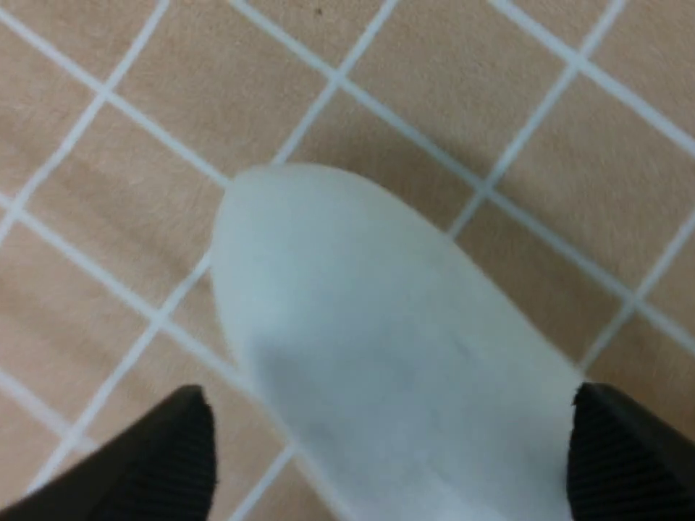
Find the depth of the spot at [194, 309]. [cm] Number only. 18.0
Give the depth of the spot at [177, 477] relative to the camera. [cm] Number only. 9.9
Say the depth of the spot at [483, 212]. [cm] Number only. 17.3
